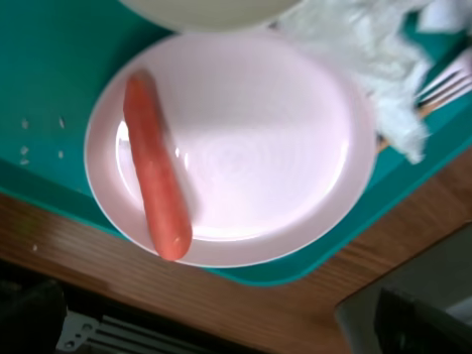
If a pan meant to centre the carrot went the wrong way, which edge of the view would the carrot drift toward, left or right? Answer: left
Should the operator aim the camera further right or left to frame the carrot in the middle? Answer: left
